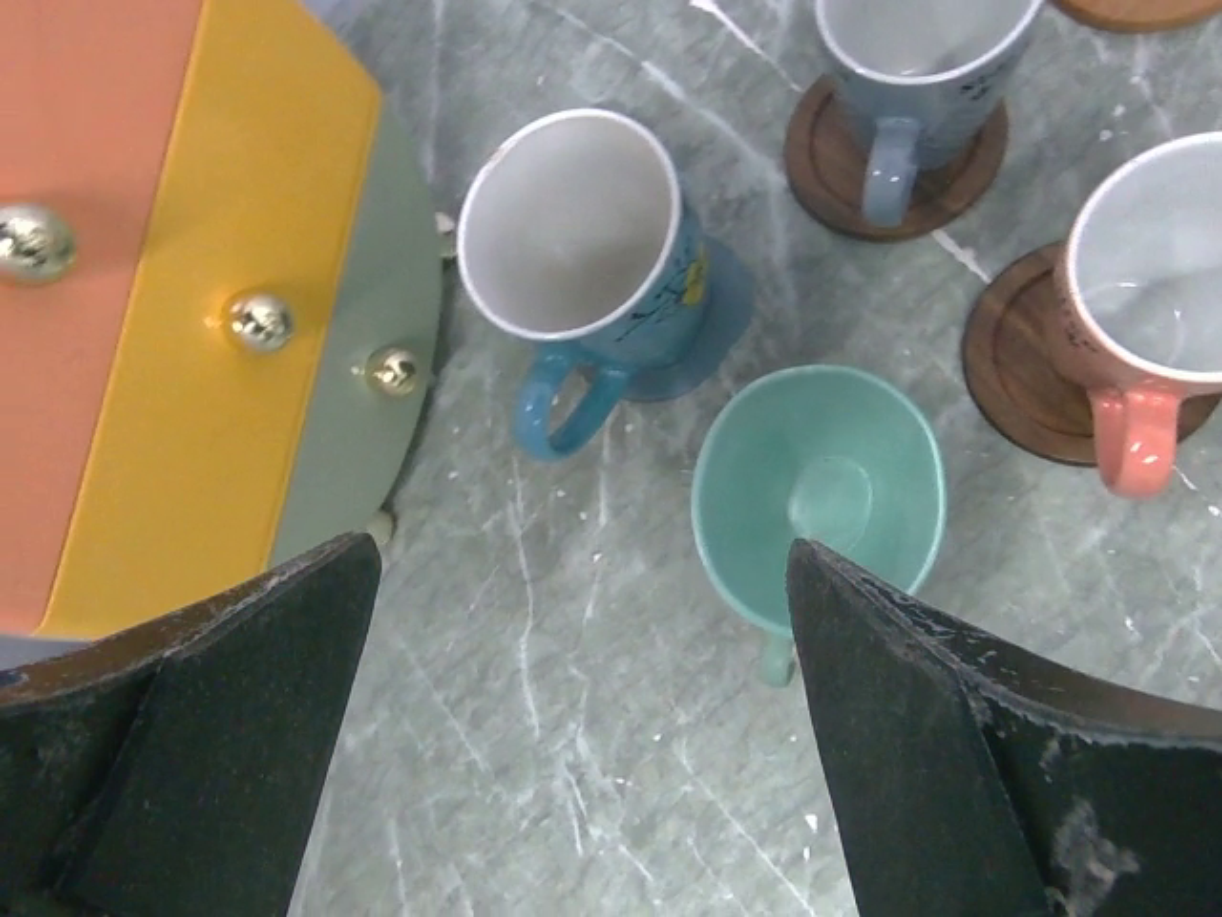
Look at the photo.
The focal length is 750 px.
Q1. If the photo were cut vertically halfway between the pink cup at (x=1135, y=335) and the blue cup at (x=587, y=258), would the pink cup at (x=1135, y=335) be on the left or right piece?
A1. right

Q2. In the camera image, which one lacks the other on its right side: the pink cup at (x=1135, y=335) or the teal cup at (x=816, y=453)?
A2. the pink cup

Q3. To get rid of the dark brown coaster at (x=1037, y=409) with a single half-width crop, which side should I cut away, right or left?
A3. right

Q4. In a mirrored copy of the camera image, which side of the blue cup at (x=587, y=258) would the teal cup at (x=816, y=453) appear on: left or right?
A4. left

